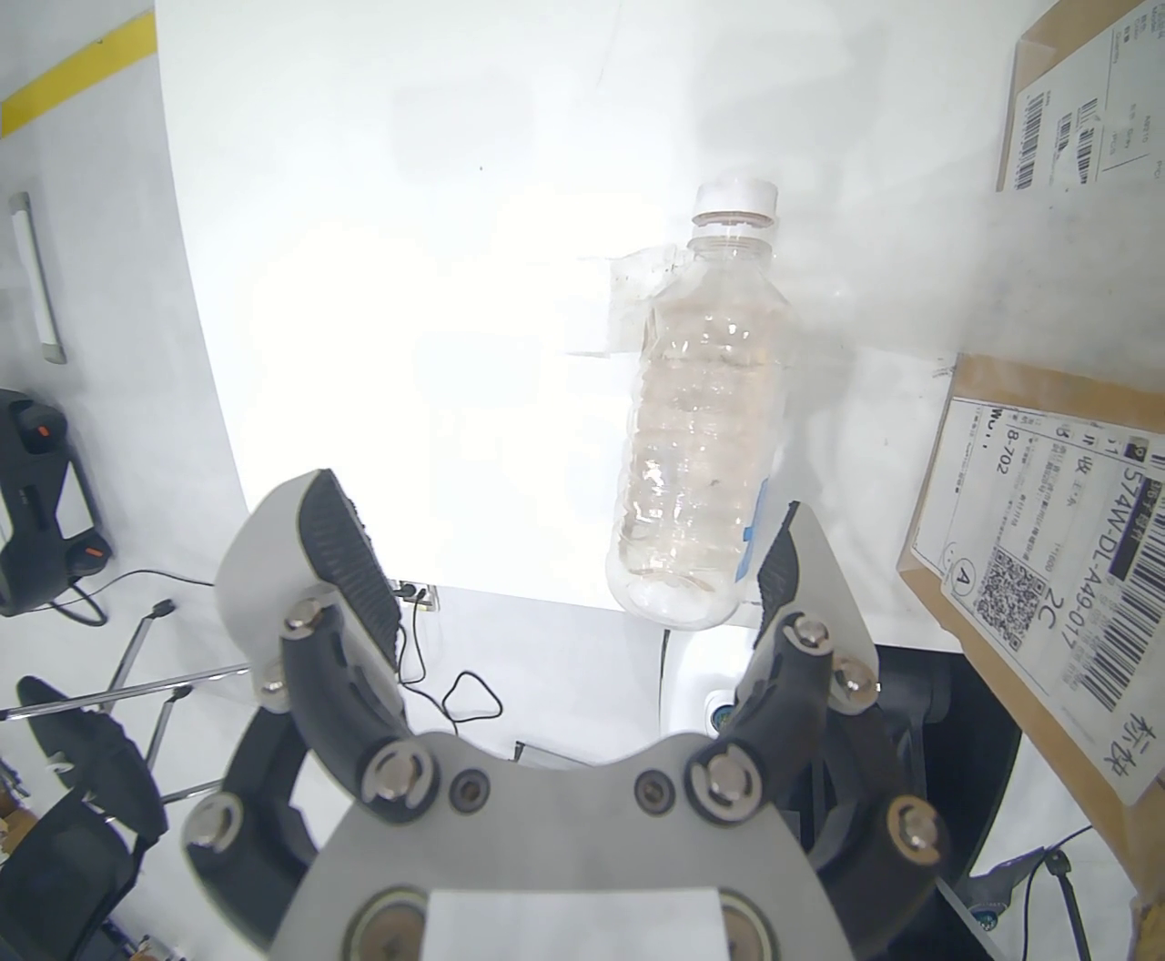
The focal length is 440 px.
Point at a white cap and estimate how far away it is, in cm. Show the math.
Position in the image: (730, 205)
Endpoints: (696, 205), (776, 209)
Span in the image = sqrt((776 - 696)^2 + (209 - 205)^2) = 80 px
Real span: about 2.8 cm
Depth = focal length * real span / span in the image = 440 * 2.8 / 80 = 15.4 cm
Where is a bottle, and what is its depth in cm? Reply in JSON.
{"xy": [717, 335], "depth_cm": 15.4}
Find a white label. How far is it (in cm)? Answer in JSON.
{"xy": [1041, 525], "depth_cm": 12.9}
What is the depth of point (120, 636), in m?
1.538
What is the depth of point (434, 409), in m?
0.255
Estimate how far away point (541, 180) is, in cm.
20.1
